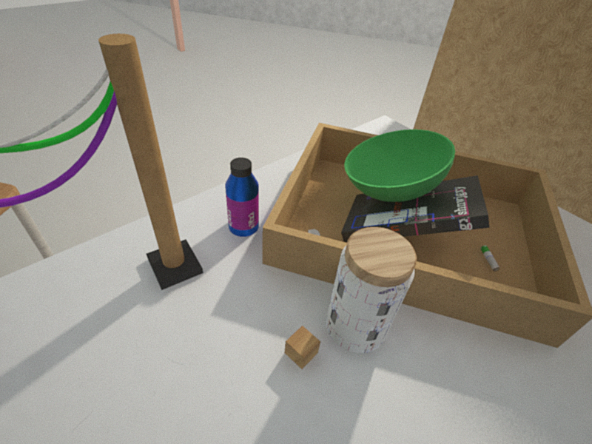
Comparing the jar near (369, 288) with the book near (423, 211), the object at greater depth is the book.
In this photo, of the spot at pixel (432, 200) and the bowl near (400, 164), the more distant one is the bowl near (400, 164).
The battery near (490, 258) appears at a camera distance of 55.2 cm.
